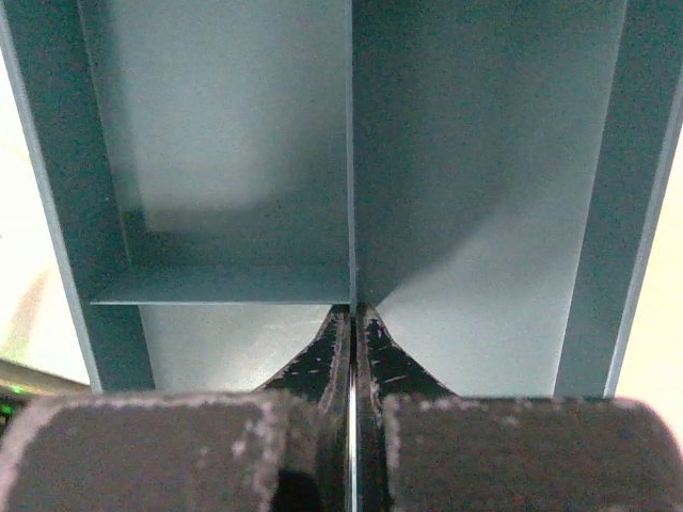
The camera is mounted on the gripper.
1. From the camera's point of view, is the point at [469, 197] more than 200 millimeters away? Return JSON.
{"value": false}
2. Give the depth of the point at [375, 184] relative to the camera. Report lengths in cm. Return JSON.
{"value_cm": 14.4}
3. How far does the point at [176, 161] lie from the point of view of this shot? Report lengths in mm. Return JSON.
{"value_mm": 143}
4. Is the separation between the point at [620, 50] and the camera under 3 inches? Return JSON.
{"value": false}
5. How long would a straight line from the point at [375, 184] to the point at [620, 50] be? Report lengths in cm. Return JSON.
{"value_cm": 8.0}
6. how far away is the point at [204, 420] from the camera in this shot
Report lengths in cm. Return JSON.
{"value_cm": 3.3}
